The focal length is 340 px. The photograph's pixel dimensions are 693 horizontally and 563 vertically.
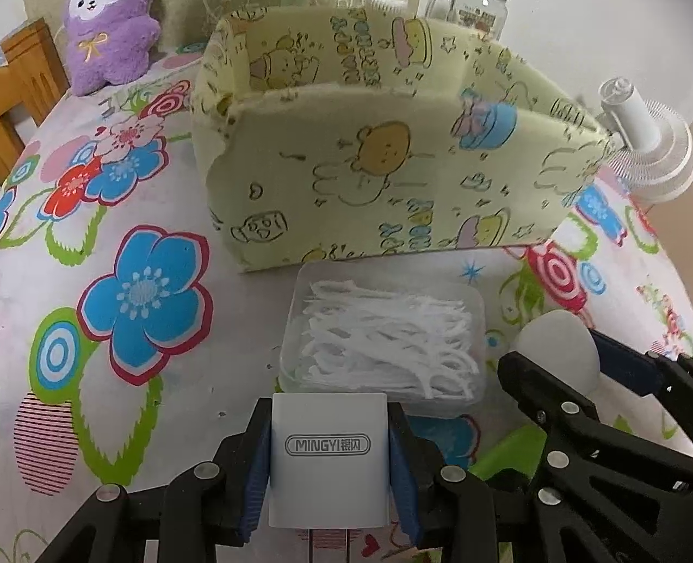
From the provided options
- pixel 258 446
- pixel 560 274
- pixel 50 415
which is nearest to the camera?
pixel 258 446

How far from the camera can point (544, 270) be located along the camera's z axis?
0.652ft

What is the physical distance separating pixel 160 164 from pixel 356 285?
175mm

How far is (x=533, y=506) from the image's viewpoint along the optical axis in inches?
2.25

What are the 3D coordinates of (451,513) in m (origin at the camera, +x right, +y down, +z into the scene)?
(0.025, 0.052, 0.060)

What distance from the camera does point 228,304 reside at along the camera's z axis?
0.527ft

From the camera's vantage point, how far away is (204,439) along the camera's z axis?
12.6cm

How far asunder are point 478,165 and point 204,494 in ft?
0.479

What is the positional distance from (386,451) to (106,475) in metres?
0.133

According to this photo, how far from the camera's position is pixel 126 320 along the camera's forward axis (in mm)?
149

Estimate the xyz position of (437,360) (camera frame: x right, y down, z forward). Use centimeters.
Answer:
(4.0, 3.3, 13.7)

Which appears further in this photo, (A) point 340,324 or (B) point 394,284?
(B) point 394,284

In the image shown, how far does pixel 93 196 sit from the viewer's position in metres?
0.193

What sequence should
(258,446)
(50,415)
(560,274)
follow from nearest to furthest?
(258,446) → (50,415) → (560,274)

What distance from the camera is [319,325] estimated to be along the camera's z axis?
151 mm

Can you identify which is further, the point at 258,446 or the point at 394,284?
the point at 394,284

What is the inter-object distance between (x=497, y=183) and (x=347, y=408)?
4.55 inches

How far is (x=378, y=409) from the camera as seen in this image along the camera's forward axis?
0.334 feet

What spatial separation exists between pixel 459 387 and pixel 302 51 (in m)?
0.230

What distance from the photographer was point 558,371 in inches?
4.97

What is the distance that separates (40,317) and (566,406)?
272 mm

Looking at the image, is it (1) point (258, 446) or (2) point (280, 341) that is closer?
(1) point (258, 446)

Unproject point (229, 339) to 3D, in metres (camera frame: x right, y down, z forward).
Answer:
(-0.056, 0.027, 0.151)
